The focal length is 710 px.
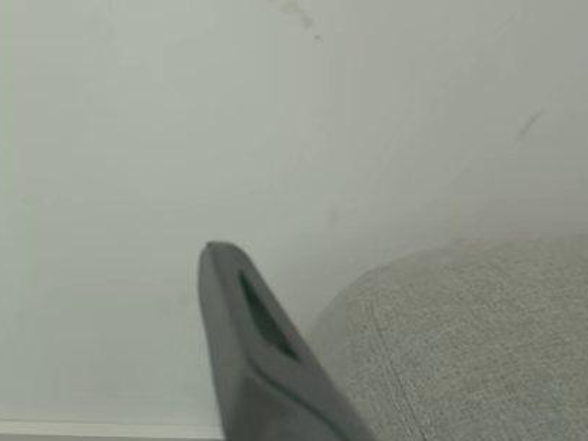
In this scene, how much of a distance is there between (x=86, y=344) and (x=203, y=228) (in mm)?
147

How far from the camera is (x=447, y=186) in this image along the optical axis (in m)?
0.54

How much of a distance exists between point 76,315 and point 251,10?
0.27 metres

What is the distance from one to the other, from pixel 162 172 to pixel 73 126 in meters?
0.07

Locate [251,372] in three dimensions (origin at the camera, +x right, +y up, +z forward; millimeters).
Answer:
(-5, -18, 84)

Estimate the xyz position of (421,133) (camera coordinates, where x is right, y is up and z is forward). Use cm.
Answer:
(8.0, 5.9, 51.9)

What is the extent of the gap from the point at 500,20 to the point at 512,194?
0.13 metres

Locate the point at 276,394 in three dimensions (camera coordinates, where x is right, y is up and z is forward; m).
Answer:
(-0.002, -0.020, 0.081)

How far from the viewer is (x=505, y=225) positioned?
0.56 metres

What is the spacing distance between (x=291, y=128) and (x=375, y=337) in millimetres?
190

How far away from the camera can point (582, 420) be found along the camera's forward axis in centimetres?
28.5

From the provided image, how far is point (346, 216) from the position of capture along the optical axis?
0.54m

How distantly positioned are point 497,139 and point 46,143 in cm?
30.9

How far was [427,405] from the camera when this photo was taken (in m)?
0.31

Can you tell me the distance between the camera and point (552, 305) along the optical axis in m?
0.34

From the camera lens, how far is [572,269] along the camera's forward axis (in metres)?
0.37

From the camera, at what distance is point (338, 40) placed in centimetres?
47.6

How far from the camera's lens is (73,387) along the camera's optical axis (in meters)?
0.58
